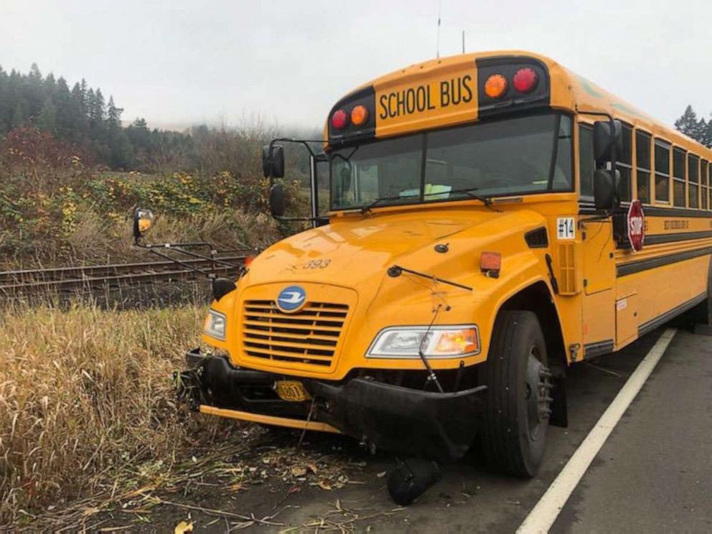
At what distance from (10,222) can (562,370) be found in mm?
12840

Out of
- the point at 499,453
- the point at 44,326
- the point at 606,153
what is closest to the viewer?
the point at 499,453

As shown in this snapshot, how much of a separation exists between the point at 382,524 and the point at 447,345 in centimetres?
94

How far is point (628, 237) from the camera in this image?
486 centimetres

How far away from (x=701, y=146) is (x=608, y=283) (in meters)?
4.21

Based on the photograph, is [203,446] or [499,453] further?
[203,446]

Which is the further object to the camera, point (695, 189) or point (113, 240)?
point (113, 240)

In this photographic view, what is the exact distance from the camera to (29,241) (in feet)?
41.4

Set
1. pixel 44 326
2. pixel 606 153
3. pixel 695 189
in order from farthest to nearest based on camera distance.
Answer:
pixel 695 189
pixel 44 326
pixel 606 153

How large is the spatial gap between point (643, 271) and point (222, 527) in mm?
4321

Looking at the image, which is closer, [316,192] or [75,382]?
[75,382]

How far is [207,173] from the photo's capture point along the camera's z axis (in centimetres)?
1969

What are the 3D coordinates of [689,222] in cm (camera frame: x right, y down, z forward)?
(392, -53, 697)

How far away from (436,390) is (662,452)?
6.47 feet

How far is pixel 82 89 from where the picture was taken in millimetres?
57312

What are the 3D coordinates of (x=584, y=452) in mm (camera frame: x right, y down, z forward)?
(1474, 1196, 3822)

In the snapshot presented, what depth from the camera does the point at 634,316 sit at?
5172 mm

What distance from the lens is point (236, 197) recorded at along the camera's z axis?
19.2 m

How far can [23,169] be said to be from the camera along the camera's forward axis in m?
14.4

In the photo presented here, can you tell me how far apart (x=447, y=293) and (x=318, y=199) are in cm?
281

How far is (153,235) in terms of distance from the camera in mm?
15023

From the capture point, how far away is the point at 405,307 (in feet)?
9.62

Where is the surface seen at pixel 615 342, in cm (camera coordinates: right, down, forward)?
(205, 60, 468)
